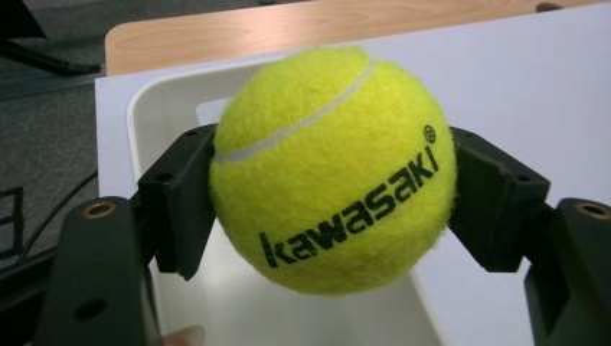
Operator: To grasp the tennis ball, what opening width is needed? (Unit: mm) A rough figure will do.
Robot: The tennis ball: about 55 millimeters.
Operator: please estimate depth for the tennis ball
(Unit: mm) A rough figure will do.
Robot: 55 millimeters or so.
